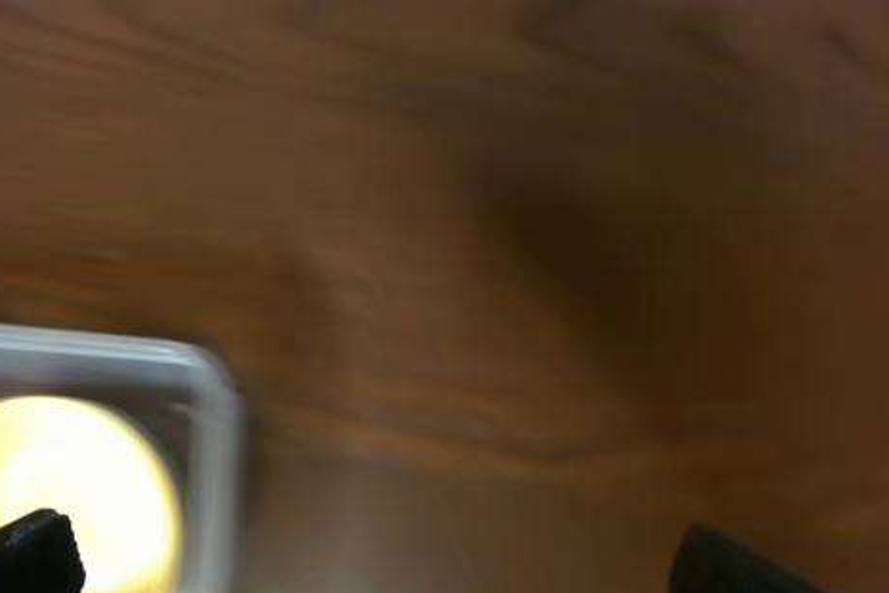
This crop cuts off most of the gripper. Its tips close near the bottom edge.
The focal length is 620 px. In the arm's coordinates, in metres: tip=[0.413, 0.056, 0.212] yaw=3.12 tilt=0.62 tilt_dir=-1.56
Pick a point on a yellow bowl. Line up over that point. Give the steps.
Yellow bowl: pixel (29, 452)
Going straight down, the gripper lands at: (377, 494)
Offset right in the picture: about -0.148 m
Offset up in the picture: about 0.020 m
Picture right, in the arm's axes = (cos(yaw), sin(yaw)) = (cos(3.12), sin(3.12)) = (-1.000, 0.022)
Picture up, in the arm's axes = (-sin(yaw), cos(yaw)) = (-0.022, -1.000)
Move = offset right * picture right + offset up * picture up = -0.148 * (-1.000, 0.022) + 0.020 * (-0.022, -1.000) = (0.148, -0.023) m
Goal = tip + move = (0.413, 0.056) + (0.148, -0.023) = (0.561, 0.033) m
Distance to move = sqrt(0.148^2 + (-0.023)^2) = 0.150 m
Already lined up (within 0.02 m)? 0.150 >= 0.02, so no
